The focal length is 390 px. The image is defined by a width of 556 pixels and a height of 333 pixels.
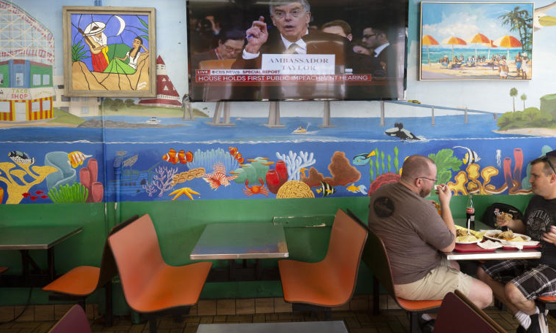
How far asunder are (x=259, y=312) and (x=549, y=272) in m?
2.34

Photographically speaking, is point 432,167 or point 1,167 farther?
point 1,167

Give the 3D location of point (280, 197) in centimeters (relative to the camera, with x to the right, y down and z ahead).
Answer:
(2, 28, 358)

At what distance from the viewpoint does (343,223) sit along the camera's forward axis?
3.11 m

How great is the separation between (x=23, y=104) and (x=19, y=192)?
0.77 m

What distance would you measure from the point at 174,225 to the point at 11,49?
2062 millimetres

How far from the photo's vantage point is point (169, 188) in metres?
3.54

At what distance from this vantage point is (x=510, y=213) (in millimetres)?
3401

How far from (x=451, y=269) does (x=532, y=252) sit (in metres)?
0.54

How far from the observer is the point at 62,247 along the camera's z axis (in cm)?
354

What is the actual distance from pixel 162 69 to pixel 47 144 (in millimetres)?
1209

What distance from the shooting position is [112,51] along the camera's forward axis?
134 inches

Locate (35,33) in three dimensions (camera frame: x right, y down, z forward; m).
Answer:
(-2.08, -1.15, 3.42)

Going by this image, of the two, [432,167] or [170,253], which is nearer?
[432,167]

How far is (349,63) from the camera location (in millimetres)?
3410

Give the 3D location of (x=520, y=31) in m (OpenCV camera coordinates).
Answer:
(2.19, -1.22, 3.54)

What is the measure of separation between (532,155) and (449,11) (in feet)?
5.05

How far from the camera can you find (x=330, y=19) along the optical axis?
3.35m

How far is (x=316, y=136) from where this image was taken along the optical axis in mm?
3570

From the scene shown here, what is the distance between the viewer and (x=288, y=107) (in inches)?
140
